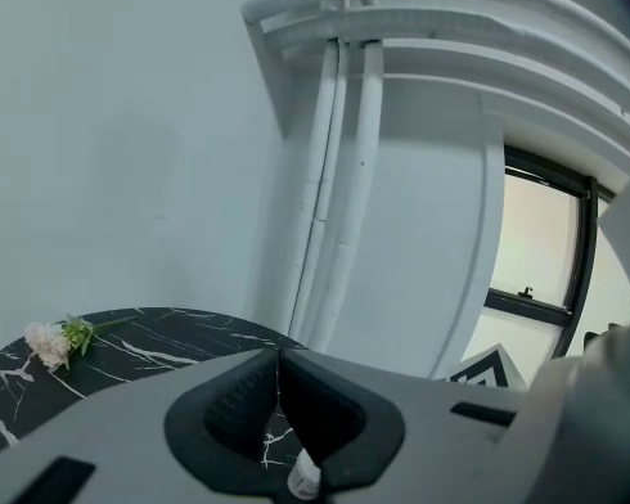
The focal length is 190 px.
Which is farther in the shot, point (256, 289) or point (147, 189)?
point (256, 289)

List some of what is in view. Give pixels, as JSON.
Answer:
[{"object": "container", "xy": [305, 478]}]

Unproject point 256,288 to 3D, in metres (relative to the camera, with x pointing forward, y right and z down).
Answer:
(1.098, -0.342, 0.219)

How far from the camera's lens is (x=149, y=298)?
505mm

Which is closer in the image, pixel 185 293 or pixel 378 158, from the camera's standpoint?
pixel 185 293

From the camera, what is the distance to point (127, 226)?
40.6 cm

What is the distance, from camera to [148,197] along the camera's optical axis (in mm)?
451

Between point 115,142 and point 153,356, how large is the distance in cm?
58.3

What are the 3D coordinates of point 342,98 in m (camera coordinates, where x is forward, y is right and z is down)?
(0.744, 0.146, -0.675)

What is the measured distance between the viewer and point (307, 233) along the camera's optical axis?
805 mm

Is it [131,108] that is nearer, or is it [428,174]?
[131,108]

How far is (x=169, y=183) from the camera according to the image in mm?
507

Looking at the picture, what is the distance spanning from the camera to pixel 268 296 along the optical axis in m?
1.095

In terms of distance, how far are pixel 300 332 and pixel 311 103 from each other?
1.271 meters

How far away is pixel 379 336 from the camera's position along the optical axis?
944 mm

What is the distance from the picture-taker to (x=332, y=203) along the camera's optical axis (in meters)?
0.804

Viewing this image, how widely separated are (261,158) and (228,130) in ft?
0.829

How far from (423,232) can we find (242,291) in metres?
0.963
